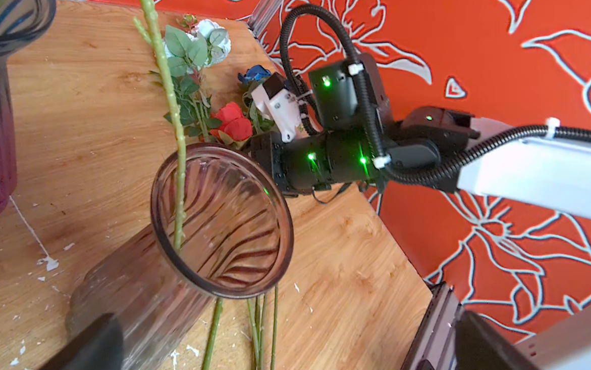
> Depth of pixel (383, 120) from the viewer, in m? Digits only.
0.336
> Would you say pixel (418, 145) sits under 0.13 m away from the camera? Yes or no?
No
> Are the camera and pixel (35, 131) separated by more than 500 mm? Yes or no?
No
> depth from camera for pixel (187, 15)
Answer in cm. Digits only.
66.8
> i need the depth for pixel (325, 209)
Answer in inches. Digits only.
24.9
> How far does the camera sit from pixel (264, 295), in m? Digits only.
0.442
